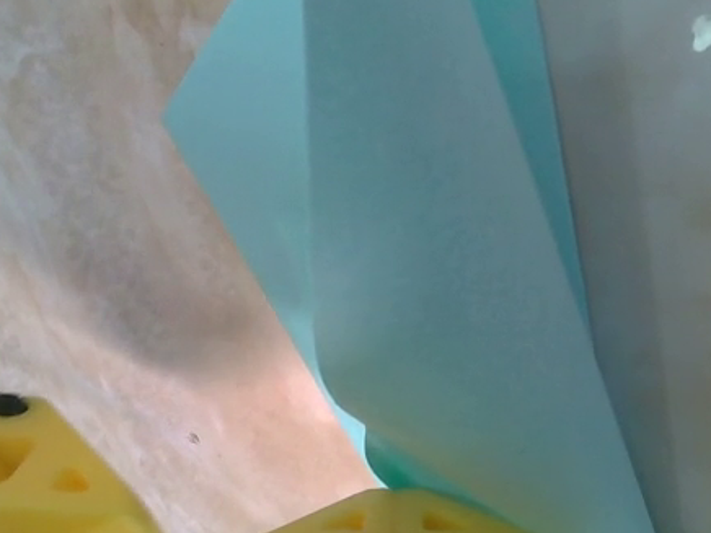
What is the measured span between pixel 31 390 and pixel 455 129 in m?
0.228

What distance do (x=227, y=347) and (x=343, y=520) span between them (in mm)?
64

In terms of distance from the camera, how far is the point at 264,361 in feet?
0.423

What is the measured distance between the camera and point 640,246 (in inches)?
2.71

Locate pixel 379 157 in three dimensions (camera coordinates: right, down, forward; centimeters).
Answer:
(0.3, -1.3, 7.7)

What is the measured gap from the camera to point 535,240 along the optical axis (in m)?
0.073

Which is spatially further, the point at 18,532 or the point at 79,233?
the point at 79,233

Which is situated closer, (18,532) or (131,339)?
(18,532)

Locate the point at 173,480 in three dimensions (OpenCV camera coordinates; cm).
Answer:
(-5.2, 6.1, 18.4)

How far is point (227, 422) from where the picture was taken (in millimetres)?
149

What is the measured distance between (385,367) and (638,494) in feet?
0.121

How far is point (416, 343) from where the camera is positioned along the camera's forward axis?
0.273 ft

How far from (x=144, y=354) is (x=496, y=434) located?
0.111 m

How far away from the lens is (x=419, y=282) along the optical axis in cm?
8.0

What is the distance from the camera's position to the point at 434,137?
7.3 cm

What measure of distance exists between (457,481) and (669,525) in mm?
28

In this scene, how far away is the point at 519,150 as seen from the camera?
0.233 ft

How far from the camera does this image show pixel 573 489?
8.1 centimetres

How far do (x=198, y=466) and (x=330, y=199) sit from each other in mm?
112

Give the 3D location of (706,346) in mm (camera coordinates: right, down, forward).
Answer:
(38, 9, 67)

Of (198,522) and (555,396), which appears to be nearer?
(555,396)

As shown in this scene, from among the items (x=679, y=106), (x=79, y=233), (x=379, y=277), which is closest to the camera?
(x=679, y=106)

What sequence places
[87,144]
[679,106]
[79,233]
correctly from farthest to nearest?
[79,233] → [87,144] → [679,106]
